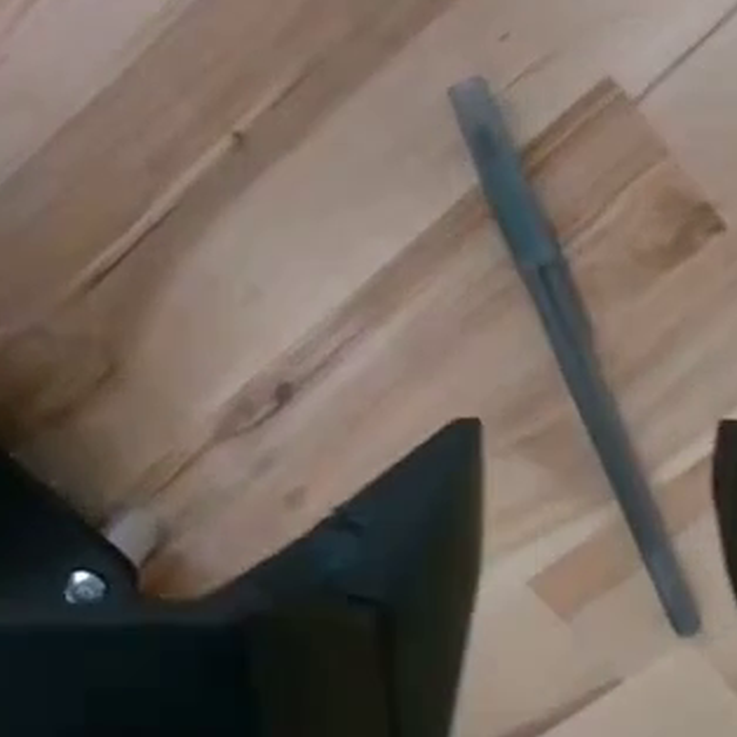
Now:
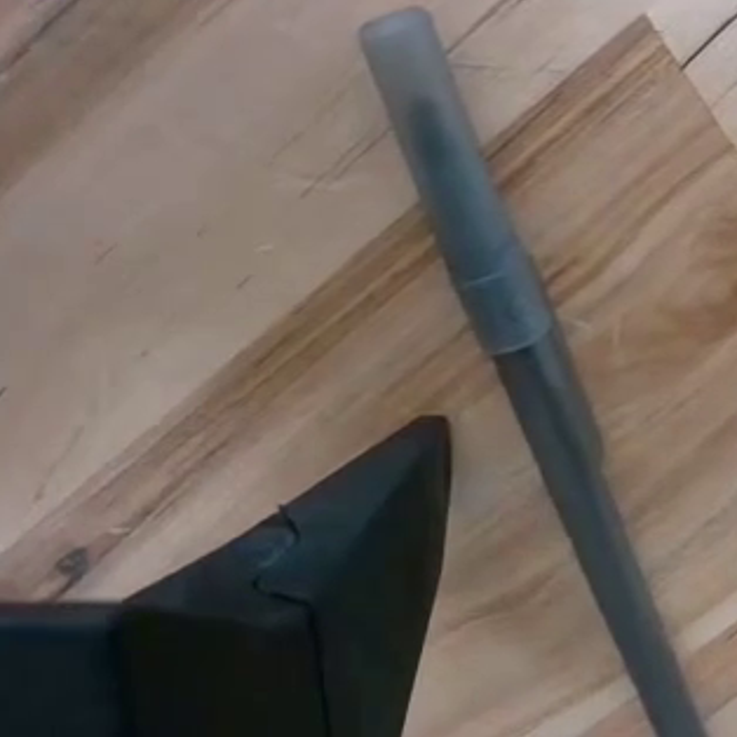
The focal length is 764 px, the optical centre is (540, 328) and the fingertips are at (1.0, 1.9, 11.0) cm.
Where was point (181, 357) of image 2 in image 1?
[353, 266]
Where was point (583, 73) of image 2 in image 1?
[574, 109]
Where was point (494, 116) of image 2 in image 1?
[524, 133]
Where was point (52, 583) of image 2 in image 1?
[270, 405]
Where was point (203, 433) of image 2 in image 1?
[358, 315]
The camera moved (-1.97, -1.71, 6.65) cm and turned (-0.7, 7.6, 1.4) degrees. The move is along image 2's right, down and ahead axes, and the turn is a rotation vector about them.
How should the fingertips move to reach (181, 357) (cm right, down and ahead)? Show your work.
Same point in image 1: (353, 266)
Lens distortion: small
With the camera's turn undone = (353, 266) rotated by (0.7, -7.6, -1.4) degrees = (239, 260)
Shift in y = 260 - 357 = -97 px
Pixels from centre = 260 - 328 = -68 px
Depth = (focal length · move down - pixels from centre · move ahead) / shift = (764 · (-1.71) - (-68) · 6.65) / (-97) = (-1306.44 - (-452.2)) / (-97) = -854.24 / (-97) = 8.8 cm
Right of the camera = (x - centre x) · depth / focal length = (181 - 540) · 8.8 / 764 = -4.1 cm
Down from the camera = (y - centre y) · depth / focal length = (357 - 328) · 8.8 / 764 = 0.3 cm
Offset = (right, down, depth) - fingertips = (-4.1, 0.3, 8.8) - (1.0, 1.9, 11.0) = (-5.1, -1.6, -2.2) cm
Is that point where the fingertips would close? no
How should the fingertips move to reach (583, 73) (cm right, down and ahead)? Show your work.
Same point in image 1: (574, 109)
Lens distortion: small
With the camera's turn undone = (574, 109) rotated by (0.7, -7.6, -1.4) degrees = (467, 99)
Shift in x = 467 - 583 = -116 px
Pixels from centre = 467 - 540 = -73 px
Depth = (focal length · move right - pixels from centre · move ahead) / shift = (764 · (-1.97) - (-73) · 6.65) / (-116) = (-1505.08 - (-485.45)) / (-116) = -1019.63 / (-116) = 8.8 cm
Right of the camera = (x - centre x) · depth / focal length = (583 - 540) · 8.8 / 764 = 0.5 cm
Down from the camera = (y - centre y) · depth / focal length = (73 - 328) · 8.8 / 764 = -2.9 cm
Offset = (right, down, depth) - fingertips = (0.5, -2.9, 8.8) - (1.0, 1.9, 11.0) = (-0.5, -4.8, -2.2) cm
Is that point where the fingertips would close? no
